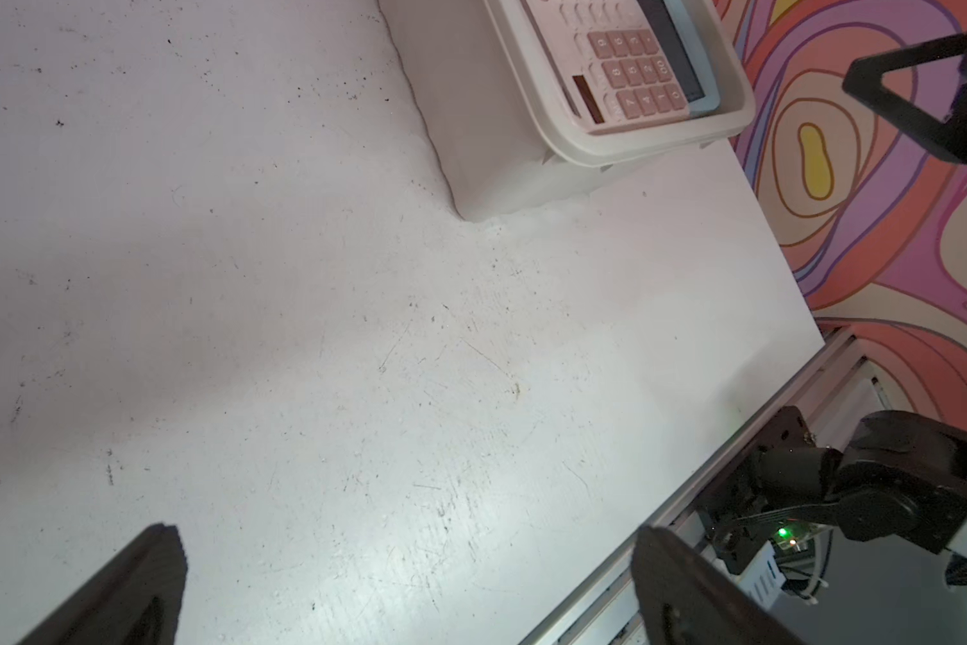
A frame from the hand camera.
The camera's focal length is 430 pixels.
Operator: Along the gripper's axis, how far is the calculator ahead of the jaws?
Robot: 28.0 cm
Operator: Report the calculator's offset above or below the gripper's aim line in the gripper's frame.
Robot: up by 11.1 cm
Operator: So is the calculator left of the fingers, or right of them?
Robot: right
